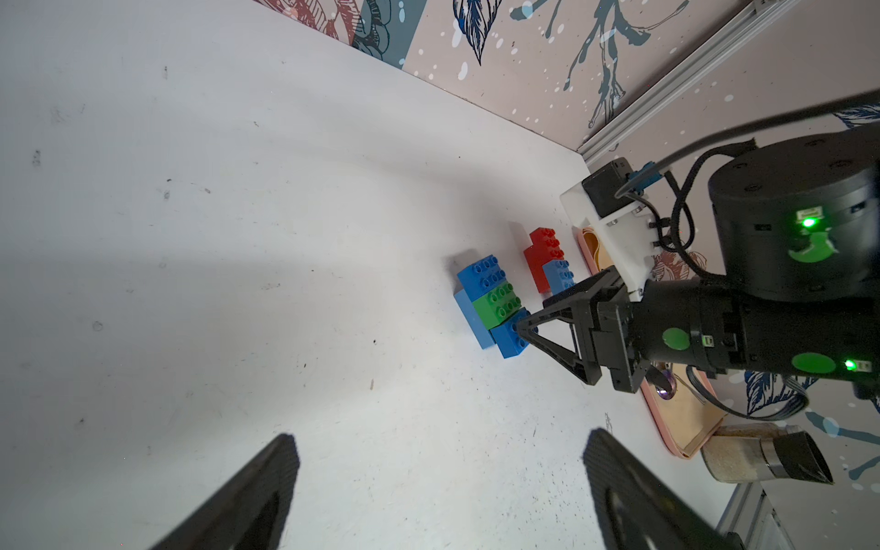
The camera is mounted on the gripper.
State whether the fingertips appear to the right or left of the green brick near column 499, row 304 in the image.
Left

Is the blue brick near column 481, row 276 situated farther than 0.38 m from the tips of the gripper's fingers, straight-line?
No

